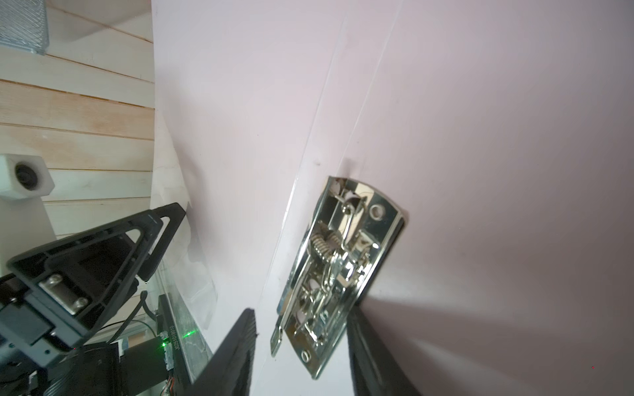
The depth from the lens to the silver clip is 3.5 in.
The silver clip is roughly 1.4 in across.
